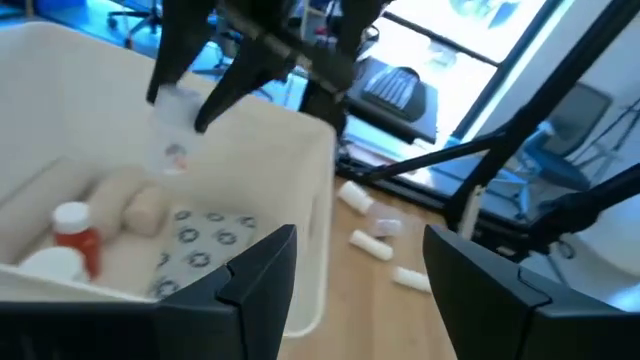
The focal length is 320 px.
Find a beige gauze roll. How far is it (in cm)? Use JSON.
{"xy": [145, 211], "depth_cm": 42.9}
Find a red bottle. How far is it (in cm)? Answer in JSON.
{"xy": [76, 235], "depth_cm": 33.3}
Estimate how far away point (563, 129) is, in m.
2.808
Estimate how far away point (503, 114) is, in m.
3.266
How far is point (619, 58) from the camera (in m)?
2.706
